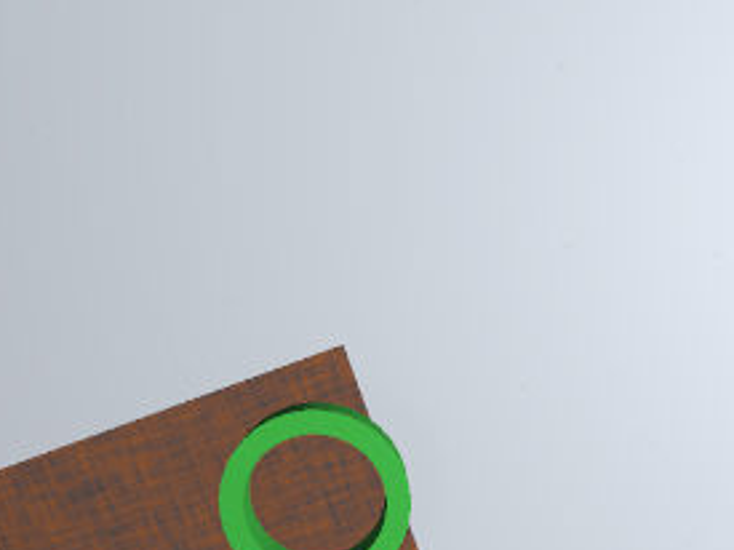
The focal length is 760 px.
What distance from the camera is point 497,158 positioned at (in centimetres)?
41.4

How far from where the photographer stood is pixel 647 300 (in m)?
0.41

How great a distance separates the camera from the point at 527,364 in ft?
1.36

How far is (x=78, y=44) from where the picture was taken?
0.41 meters

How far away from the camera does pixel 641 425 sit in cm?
41.4

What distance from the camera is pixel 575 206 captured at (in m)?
0.41

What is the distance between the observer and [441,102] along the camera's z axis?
16.27 inches

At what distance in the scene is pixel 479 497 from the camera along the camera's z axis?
0.41 meters

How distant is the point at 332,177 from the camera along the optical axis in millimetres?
413
